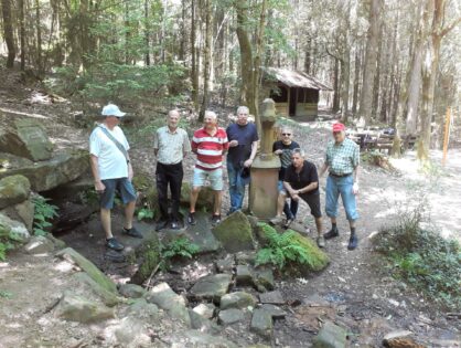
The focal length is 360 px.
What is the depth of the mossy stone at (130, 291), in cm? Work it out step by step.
Opposite edges: (118, 288), (145, 292)
Real size ≈ 28.9 cm
Size in pixels = √((145 − 118)² + (292 − 288)²) = 27 px
Depth = focal length × real size / size in pixels = 360 × 28.9 / 27 = 385.3 cm
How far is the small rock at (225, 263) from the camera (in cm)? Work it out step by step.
Opposite edges: (214, 263), (235, 263)
Real size ≈ 25.3 cm
Size in pixels = 235 − 214 = 21 px
Depth = focal length × real size / size in pixels = 360 × 25.3 / 21 = 433.7 cm
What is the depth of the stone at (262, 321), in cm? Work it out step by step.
Opposite edges: (261, 308), (261, 336)
Real size ≈ 24.3 cm
Size in pixels = 336 − 308 = 28 px
Depth = focal length × real size / size in pixels = 360 × 24.3 / 28 = 312.4 cm
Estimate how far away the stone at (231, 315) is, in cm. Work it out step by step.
Opposite edges: (218, 319), (244, 313)
Real size ≈ 25.2 cm
Size in pixels = √((244 − 218)² + (319 − 313)²) = 27 px
Depth = focal length × real size / size in pixels = 360 × 25.2 / 27 = 336.0 cm
